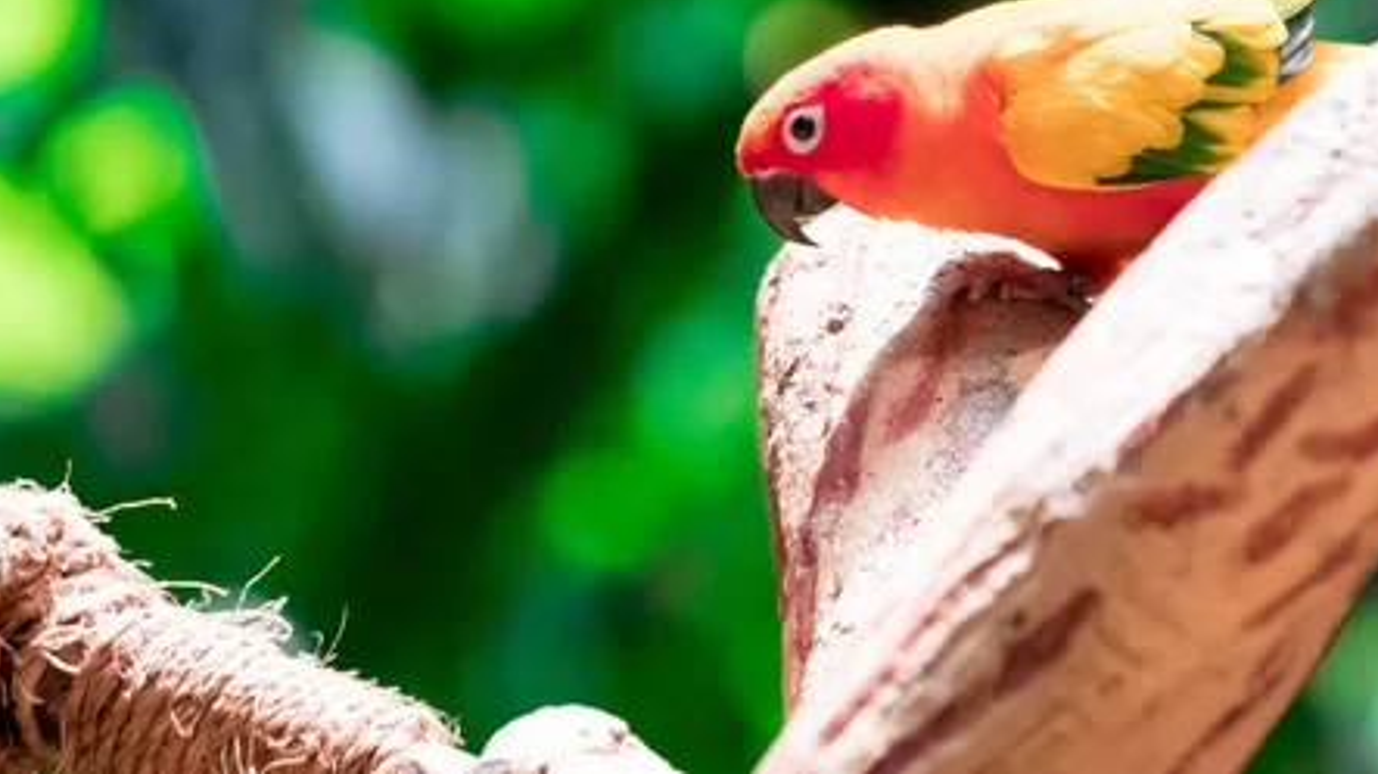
Q1. Estimate the real-world distance between the parrot near (1052, 110) and pixel (981, 268).
[A] 1.8 inches
[B] 3.9 inches
A1. [A] 1.8 inches

Q2. What is the distance between the camera and pixel (794, 327)?
[A] 14.6 inches
[B] 43.3 inches
[C] 30.2 inches
[D] 21.0 inches
A2. [C] 30.2 inches

Q3. How far away does the parrot near (1052, 110) sit from the point where this was shot?
[A] 16.0 inches
[B] 29.0 inches
A3. [B] 29.0 inches

Q4. farther from camera: pixel (981, 268) than pixel (1329, 461)?
[A] Yes
[B] No
A4. [A] Yes

Q5. Let me know the depth of pixel (1180, 449).
[A] 20.9 inches
[B] 9.7 inches
A5. [A] 20.9 inches

